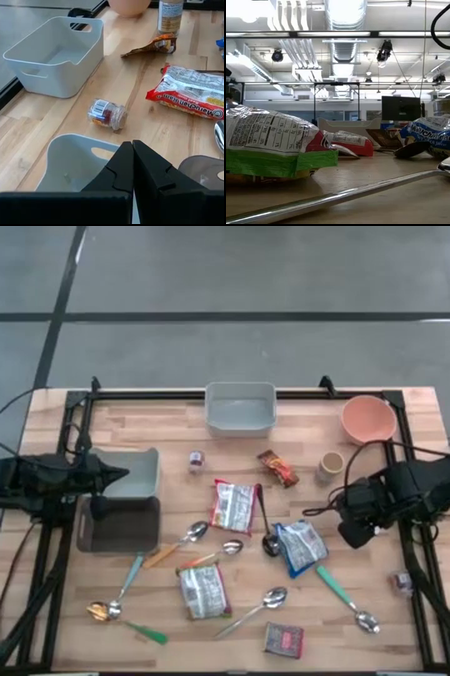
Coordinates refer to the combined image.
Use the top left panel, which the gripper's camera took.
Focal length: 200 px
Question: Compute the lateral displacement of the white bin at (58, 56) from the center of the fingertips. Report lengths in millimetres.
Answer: 146 mm left

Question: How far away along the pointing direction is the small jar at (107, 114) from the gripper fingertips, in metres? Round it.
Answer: 0.20 m

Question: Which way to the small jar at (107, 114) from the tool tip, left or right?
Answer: left

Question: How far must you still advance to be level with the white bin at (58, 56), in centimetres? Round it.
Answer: 42 cm

